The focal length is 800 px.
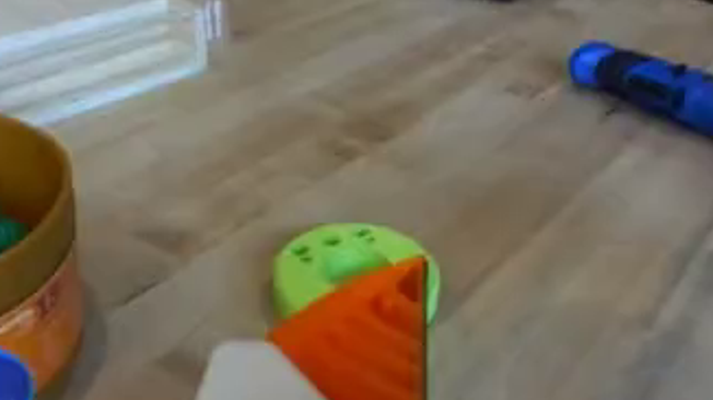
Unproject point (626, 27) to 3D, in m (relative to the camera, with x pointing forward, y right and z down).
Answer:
(0.800, 0.273, -0.174)

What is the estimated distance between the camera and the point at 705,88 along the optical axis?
0.605 metres

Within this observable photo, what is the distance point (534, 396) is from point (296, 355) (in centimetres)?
27.5

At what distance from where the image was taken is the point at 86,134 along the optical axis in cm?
56.3

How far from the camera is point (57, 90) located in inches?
22.66

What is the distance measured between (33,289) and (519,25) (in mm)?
592

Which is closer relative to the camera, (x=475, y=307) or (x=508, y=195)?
(x=475, y=307)

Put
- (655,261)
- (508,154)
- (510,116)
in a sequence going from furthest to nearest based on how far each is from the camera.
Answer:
(510,116) → (508,154) → (655,261)

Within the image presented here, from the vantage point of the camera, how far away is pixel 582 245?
0.483 metres

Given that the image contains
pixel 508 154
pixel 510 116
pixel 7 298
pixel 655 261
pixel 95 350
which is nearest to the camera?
pixel 7 298

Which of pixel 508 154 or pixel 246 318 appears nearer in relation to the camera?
pixel 246 318

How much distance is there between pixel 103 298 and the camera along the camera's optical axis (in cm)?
42.2

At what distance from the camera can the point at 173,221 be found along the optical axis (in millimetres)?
483

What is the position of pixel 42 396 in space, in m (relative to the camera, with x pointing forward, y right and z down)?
(0.340, -0.131, 0.083)

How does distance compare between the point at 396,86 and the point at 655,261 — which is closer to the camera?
the point at 655,261

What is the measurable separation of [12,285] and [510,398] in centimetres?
22.2

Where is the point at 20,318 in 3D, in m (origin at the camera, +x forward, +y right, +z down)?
(0.306, -0.125, 0.045)

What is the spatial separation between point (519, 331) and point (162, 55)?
0.363 meters

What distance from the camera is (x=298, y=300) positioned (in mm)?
400

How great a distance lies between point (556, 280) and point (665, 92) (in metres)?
0.250

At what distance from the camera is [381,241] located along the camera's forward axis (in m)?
0.443

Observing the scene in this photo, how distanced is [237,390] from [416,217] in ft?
1.260

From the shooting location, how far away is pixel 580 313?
1.408 ft
